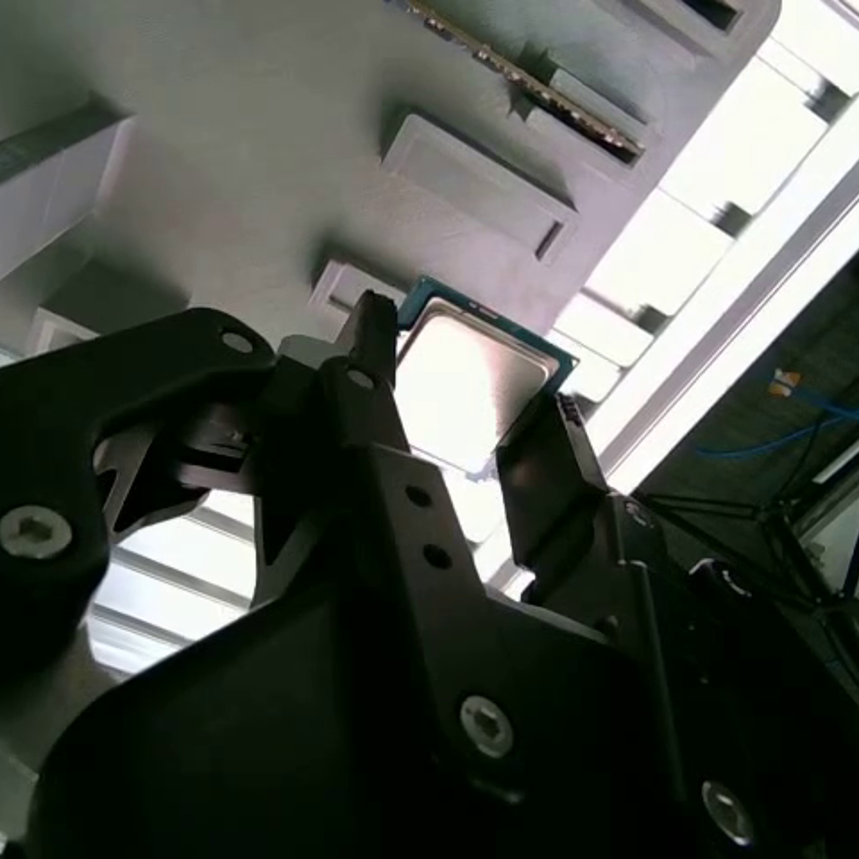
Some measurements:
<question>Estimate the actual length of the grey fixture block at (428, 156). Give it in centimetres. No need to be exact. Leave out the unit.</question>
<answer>6</answer>
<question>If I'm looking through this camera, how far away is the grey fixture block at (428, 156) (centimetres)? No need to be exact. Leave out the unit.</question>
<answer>20</answer>
